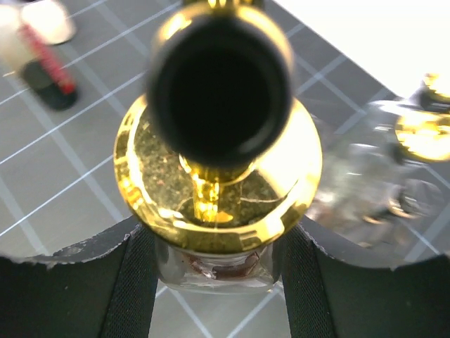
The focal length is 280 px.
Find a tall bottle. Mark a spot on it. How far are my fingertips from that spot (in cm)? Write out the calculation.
Where the fingertips would meet: pixel (220, 202), depth ≈ 14.9 cm
Tall bottle: pixel (24, 52), depth ≈ 35.9 cm
Forward = object depth − fingertip depth = 35.9 − 14.9 = 21.0 cm
Right of the fingertips ≈ -26.3 cm
Down from the fingertips ≈ -17.1 cm
Straight-line distance = √(forward² + right² + down²) = √(21.0² + (-26.3)² + (-17.1)²) = 37.8 cm
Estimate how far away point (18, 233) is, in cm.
39.6
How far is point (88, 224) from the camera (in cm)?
40.5
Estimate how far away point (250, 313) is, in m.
0.37
